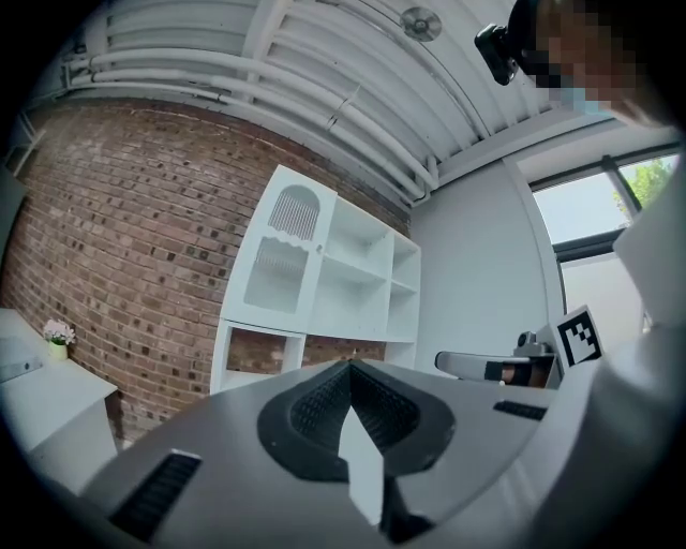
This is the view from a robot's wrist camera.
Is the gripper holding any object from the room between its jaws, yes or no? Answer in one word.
No

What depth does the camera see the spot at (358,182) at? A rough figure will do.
127 centimeters.

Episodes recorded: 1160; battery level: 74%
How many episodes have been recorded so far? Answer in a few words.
1160 episodes

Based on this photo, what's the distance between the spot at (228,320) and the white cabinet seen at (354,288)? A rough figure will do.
About 69 centimeters, straight-line.

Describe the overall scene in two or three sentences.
A wide, fisheye view shows a room with a brick wall, a plain pale wall and a pale ceiling with exposed pipes. A white shelving unit with a glazed door stands in the middle, with a white surface holding pink flowers to the left and a window to the right. A dark gripper fills the foreground, and part of a person with a blurred face appears at the upper right.

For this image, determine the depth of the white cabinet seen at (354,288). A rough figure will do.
Close to 97 centimeters.

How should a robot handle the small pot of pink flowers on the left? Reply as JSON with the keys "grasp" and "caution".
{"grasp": "hold the pot gently around its sides", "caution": "keep it upright and avoid crushing the flowers"}

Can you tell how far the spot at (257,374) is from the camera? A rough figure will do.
It's about 64 centimeters away.

